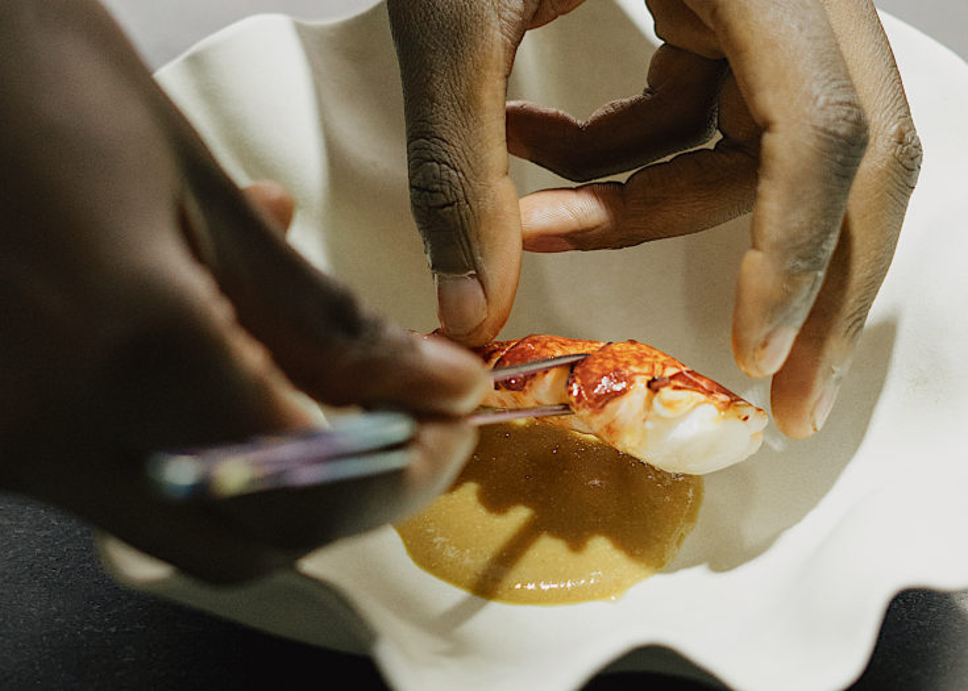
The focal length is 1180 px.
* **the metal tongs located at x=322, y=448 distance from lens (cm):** 22.7
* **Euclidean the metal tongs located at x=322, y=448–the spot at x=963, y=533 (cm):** 19.5
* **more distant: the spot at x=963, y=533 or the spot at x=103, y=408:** spot at x=963, y=533
